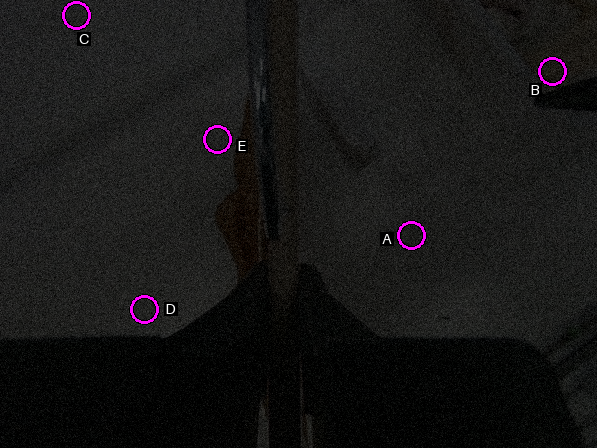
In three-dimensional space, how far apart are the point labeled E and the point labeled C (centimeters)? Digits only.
23.5

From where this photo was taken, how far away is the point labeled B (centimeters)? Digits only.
39.6

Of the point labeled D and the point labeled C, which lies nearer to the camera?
point labeled D

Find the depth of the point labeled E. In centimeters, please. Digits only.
40.4

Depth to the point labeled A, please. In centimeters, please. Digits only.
38.8

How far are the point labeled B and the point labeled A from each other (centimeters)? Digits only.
23.9

